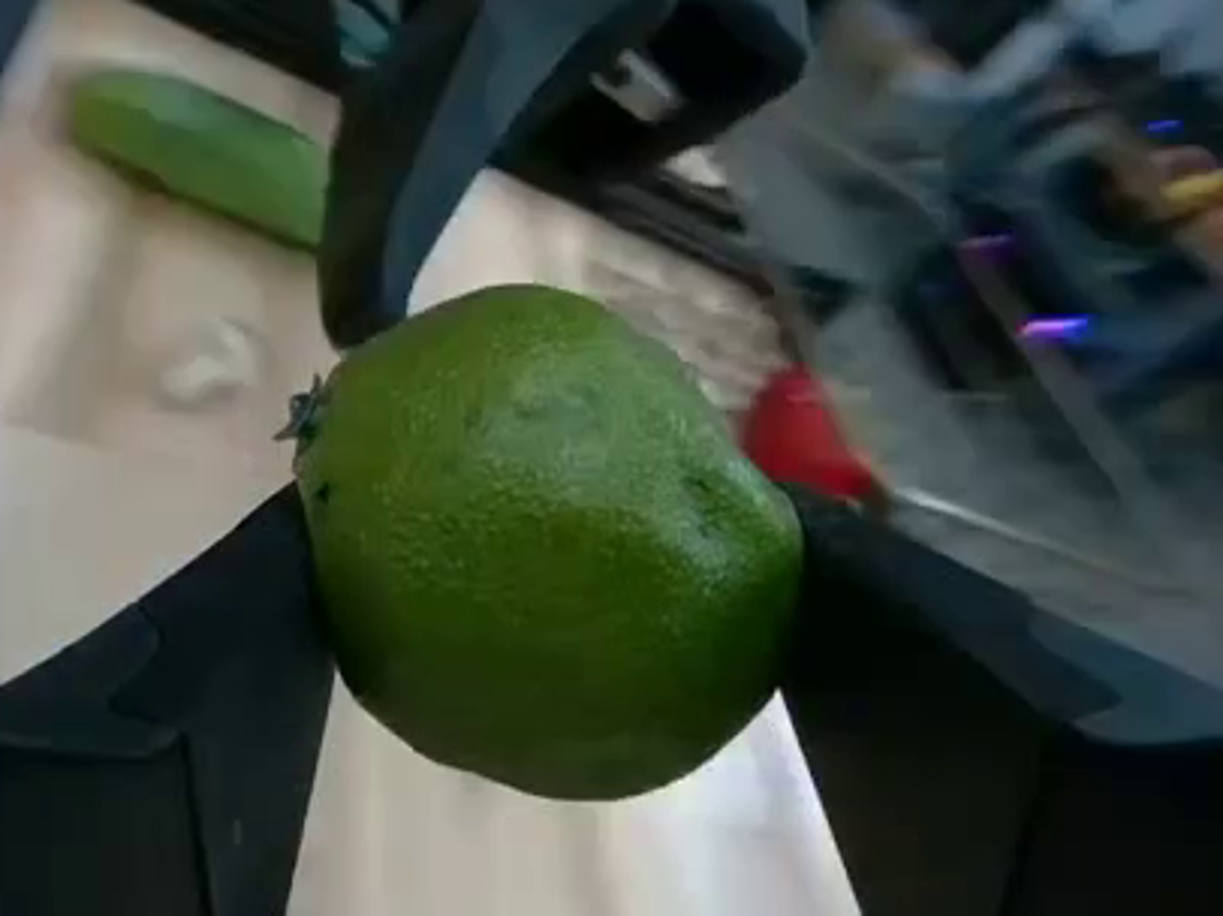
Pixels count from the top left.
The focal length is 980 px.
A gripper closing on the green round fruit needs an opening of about 1.7 in.
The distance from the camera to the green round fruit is 3.2 in.
